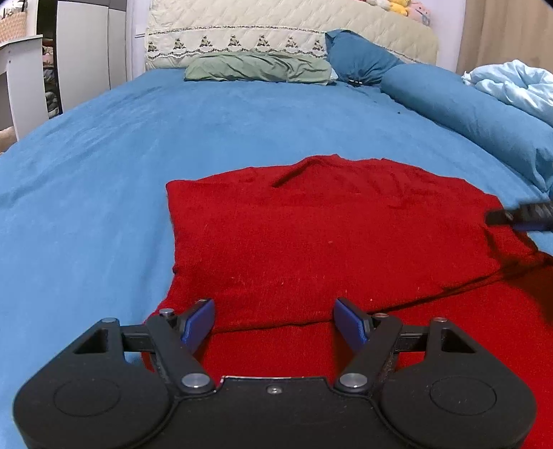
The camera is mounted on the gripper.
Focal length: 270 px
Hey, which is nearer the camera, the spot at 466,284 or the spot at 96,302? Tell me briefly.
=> It looks like the spot at 96,302 is nearer.
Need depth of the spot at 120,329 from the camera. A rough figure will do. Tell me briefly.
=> Close to 83 mm.
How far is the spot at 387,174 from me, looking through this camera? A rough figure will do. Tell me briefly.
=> Close to 310 mm.
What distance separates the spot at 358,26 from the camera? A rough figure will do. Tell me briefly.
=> Maybe 1153 mm.
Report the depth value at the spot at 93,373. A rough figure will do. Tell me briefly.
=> Estimated at 51 mm.
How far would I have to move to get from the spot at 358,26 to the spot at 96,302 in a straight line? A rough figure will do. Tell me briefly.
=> Roughly 1676 mm in a straight line.
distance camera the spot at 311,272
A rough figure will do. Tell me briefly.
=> Looks like 167 mm.
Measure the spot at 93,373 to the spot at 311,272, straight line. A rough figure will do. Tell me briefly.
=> Around 137 mm, point to point.
